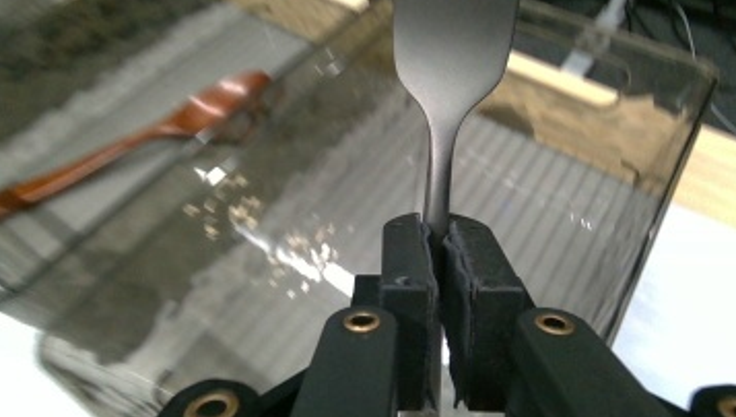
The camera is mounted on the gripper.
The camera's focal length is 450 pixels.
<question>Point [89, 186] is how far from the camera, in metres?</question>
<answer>About 0.276m</answer>
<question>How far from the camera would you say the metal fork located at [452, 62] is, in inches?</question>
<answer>About 3.1in</answer>
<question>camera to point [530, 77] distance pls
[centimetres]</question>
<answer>About 26.5cm</answer>
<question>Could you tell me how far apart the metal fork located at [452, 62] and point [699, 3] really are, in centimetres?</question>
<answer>About 179.3cm</answer>
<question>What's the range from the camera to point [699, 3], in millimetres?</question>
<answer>About 1391mm</answer>
